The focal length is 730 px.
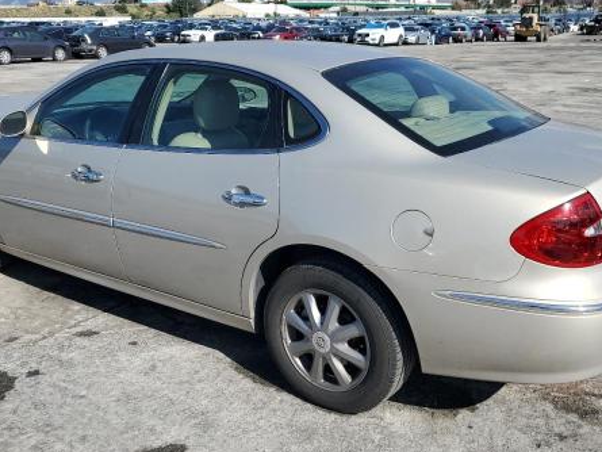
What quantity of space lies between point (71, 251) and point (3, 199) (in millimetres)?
653

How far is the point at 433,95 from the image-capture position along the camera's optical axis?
3604mm

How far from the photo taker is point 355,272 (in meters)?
3.00

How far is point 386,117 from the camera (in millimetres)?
3136

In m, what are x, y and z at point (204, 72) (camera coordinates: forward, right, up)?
(3.65, -0.48, 0.77)

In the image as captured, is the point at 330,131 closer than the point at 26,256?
Yes

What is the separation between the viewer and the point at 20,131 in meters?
4.22

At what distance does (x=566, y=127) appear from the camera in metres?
3.62

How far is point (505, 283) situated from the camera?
8.79ft

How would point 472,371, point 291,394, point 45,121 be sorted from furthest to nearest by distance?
1. point 45,121
2. point 291,394
3. point 472,371

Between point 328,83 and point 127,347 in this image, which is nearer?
point 328,83

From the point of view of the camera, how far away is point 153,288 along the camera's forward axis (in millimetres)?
3797

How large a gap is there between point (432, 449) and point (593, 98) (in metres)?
13.9

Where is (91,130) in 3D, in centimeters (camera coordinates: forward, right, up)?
(409, -117, 53)

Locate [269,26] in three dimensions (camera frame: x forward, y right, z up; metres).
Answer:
(54.61, -2.32, 14.89)

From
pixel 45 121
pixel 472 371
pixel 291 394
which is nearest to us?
pixel 472 371

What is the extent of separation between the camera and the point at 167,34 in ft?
148

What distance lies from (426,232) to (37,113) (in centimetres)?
259

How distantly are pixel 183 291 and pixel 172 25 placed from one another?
52.2 meters

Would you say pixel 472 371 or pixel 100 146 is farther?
pixel 100 146

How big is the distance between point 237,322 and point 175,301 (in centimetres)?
41

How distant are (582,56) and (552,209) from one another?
1254 inches

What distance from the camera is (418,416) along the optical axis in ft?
10.6
